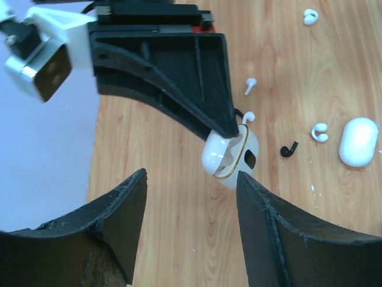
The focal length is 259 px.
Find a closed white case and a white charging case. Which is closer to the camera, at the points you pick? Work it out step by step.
Closed white case: pixel (358, 142), depth ≈ 33.6 cm
White charging case: pixel (216, 160), depth ≈ 19.8 cm
Comparison: 19.8 < 33.6
Closer to the camera: white charging case
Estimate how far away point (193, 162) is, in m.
0.486
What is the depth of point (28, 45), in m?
0.175
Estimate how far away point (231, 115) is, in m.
0.202
